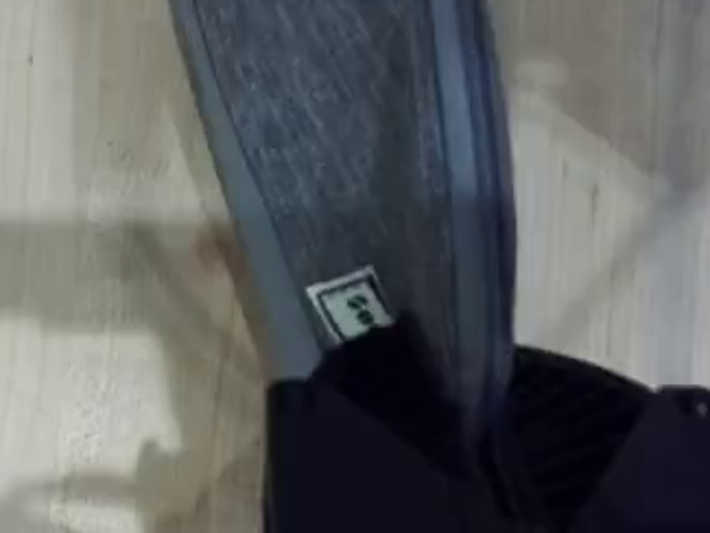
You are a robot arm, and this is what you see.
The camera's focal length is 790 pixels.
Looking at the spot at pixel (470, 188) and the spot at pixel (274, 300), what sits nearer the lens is the spot at pixel (470, 188).
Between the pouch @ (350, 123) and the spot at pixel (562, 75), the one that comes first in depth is the pouch @ (350, 123).
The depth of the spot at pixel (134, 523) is 0.232 metres.
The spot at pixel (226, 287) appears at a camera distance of 0.249 metres.
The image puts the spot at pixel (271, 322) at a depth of 0.225 metres.
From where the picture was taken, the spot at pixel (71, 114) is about 0.242 metres away.
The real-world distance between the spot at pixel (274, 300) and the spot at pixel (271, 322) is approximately 0.011 metres.
